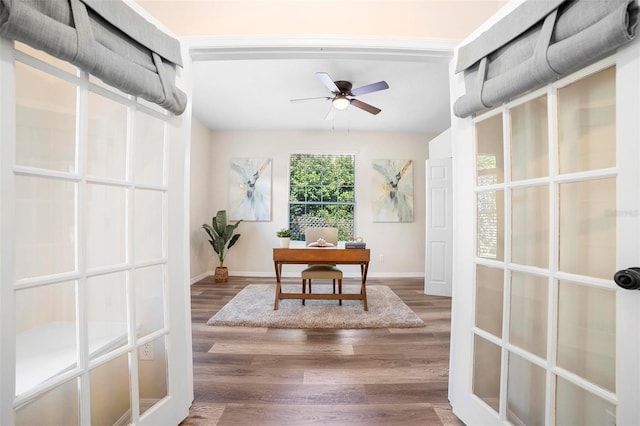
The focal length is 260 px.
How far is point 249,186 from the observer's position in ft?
16.1

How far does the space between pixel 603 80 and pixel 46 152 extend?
6.07ft

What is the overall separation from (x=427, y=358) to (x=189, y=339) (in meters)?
1.70

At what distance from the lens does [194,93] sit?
3.53 m

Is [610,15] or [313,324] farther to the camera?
[313,324]

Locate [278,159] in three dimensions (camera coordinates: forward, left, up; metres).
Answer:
(4.96, 0.78, 1.01)

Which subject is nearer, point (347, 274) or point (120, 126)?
point (120, 126)

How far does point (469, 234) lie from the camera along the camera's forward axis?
1.34 m

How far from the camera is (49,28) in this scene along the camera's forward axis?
2.58 ft

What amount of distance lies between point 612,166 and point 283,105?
11.9 ft

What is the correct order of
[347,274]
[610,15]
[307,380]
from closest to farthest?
1. [610,15]
2. [307,380]
3. [347,274]

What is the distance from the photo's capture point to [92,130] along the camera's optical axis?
3.30ft

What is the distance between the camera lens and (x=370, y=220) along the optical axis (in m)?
4.96

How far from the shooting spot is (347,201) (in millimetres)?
5012

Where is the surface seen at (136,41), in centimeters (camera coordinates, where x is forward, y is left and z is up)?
(110, 77, 72)

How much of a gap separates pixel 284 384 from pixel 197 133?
4.09m

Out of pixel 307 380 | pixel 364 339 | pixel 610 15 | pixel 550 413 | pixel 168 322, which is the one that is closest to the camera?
pixel 610 15

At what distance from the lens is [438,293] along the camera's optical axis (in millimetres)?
3818

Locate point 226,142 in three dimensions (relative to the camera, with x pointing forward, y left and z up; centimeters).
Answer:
(497, 177, 133)

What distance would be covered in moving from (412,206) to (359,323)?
116 inches

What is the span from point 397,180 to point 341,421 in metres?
4.18

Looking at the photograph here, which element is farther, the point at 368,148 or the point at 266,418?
the point at 368,148

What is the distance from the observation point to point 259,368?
6.07ft
